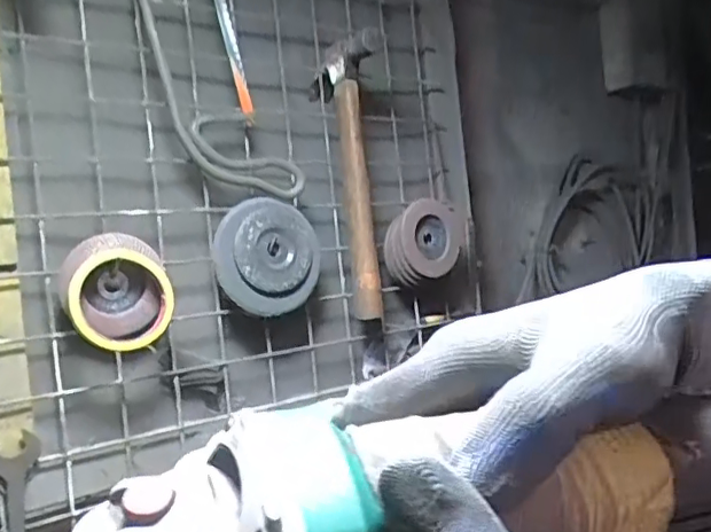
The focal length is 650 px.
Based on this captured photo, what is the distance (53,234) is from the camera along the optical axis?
1.970 feet

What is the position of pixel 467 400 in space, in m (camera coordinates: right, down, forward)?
(0.043, 0.051, 0.248)

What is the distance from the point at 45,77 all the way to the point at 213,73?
165 mm

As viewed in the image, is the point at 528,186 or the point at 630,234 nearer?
the point at 528,186

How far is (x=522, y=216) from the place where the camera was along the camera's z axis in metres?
1.044

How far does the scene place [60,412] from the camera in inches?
23.38

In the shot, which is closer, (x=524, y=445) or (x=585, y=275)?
(x=524, y=445)

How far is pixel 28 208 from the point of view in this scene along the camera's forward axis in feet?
1.945

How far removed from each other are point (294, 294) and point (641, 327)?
470 mm

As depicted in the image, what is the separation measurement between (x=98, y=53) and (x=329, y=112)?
0.846 feet

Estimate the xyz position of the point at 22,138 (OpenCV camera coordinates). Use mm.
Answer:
(-304, -117, 593)

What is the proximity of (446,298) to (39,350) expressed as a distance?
472 millimetres

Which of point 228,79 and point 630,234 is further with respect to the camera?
point 630,234

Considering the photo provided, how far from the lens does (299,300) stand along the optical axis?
690mm

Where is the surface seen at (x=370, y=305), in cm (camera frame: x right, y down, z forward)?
(1.8, 4.6, 75.0)

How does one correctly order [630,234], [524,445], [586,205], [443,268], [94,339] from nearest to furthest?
1. [524,445]
2. [94,339]
3. [443,268]
4. [586,205]
5. [630,234]

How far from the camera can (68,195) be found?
60.7 centimetres

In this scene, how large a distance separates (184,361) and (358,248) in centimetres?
22.5

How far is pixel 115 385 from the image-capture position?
618 mm

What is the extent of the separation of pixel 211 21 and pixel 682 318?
1.893 ft

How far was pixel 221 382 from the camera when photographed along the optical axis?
67.8 cm

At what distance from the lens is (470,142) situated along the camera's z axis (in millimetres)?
922

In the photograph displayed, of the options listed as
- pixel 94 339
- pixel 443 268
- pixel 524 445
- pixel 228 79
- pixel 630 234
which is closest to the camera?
pixel 524 445
